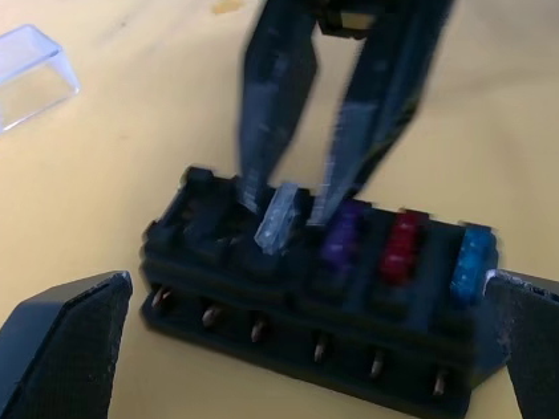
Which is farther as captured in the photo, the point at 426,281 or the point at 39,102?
the point at 39,102

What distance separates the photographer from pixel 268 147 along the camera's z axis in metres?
0.140

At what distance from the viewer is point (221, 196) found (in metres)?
0.143

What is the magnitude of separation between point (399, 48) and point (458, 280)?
0.188ft

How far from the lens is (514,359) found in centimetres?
9.3

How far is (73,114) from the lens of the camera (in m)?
0.228

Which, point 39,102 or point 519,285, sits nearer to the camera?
point 519,285

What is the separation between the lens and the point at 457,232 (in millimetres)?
139

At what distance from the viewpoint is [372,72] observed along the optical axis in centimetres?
12.6

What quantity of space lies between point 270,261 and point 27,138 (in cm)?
14.6

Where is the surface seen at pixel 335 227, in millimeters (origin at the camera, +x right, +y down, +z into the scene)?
(14, 5, 134)

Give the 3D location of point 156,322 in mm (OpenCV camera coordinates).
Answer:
(-35, 32, 142)

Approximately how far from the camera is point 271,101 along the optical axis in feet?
0.446

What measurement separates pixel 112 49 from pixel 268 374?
197 millimetres

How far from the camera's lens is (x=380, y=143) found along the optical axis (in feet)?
0.416

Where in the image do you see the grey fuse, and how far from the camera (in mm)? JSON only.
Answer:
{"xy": [278, 219], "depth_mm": 132}

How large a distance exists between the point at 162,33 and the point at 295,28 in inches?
6.00
